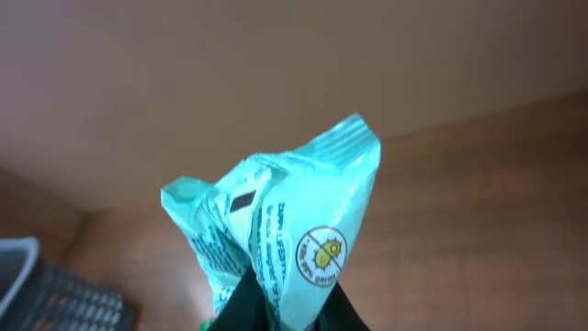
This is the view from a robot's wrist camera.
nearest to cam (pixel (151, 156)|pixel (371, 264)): pixel (371, 264)
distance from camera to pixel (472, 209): 536 mm
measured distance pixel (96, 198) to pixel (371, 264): 844 mm
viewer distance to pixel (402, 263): 528 mm
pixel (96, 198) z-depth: 921 mm
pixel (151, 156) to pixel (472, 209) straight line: 724 mm
